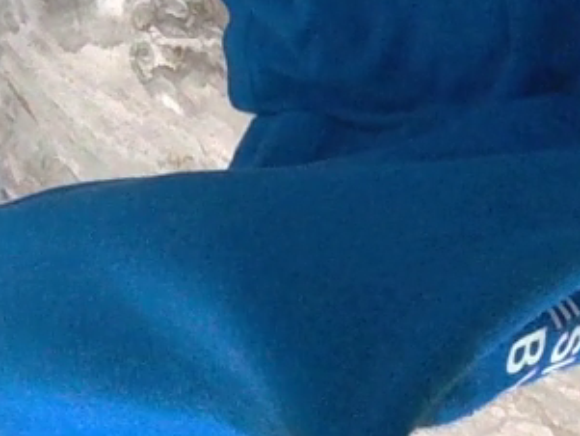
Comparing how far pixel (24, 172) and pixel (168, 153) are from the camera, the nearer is pixel (168, 153).
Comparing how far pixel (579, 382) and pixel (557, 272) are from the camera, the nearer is pixel (557, 272).
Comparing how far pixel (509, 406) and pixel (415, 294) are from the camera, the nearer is pixel (415, 294).
